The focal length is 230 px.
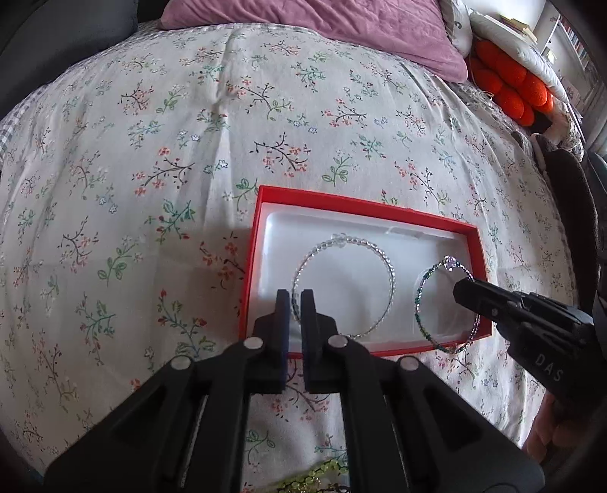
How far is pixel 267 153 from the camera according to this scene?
0.20m

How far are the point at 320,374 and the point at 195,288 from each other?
0.367ft

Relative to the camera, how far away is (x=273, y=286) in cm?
12.6

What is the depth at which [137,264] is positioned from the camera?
0.469 ft

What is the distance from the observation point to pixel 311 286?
0.428 feet

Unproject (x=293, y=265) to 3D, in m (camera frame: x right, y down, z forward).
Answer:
(0.000, 0.015, 0.132)

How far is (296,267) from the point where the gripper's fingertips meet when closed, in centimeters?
1.9

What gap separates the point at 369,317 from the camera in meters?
0.13

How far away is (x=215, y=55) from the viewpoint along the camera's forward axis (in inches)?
8.92

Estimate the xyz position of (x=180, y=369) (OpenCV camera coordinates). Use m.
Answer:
(-0.037, 0.043, 0.061)

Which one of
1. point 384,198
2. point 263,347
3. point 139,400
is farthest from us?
point 384,198

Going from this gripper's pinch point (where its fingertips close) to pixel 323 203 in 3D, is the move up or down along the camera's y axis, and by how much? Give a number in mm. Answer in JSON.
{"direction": "up", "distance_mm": 57}

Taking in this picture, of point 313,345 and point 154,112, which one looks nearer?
point 313,345

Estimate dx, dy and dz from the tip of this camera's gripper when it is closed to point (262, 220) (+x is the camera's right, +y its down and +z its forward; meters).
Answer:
(-0.018, -0.045, 0.005)

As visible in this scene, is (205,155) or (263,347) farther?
(205,155)

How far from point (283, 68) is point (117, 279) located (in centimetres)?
29.1

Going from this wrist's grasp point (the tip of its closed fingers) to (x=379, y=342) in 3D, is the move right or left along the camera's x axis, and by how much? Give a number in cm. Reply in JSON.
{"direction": "right", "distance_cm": 5.2}

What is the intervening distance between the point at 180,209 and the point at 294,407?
0.17 metres

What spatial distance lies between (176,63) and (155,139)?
0.452ft

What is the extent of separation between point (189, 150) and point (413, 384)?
228 mm

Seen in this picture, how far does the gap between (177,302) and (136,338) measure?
4.3 cm

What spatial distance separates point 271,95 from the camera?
8.92 inches

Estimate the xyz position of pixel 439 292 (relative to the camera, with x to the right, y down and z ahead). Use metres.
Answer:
(0.105, 0.039, 0.141)

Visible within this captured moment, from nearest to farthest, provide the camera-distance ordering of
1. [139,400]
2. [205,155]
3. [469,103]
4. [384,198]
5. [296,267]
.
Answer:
1. [139,400]
2. [296,267]
3. [205,155]
4. [384,198]
5. [469,103]

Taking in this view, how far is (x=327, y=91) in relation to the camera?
246 mm

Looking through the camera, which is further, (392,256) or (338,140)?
(338,140)

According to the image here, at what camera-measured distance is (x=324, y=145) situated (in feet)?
0.72
